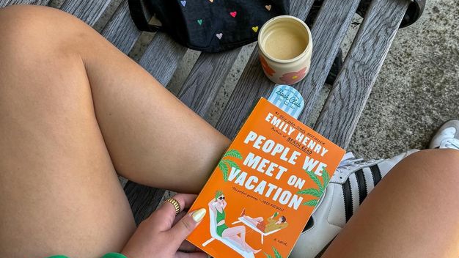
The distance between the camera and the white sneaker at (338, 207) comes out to 1018 mm.
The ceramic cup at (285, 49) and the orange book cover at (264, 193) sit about 215 mm from each other.
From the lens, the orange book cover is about 976 mm away.
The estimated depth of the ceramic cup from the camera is 1070 mm.
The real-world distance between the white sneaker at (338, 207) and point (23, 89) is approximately 429 mm.
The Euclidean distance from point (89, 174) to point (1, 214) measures 106 mm.
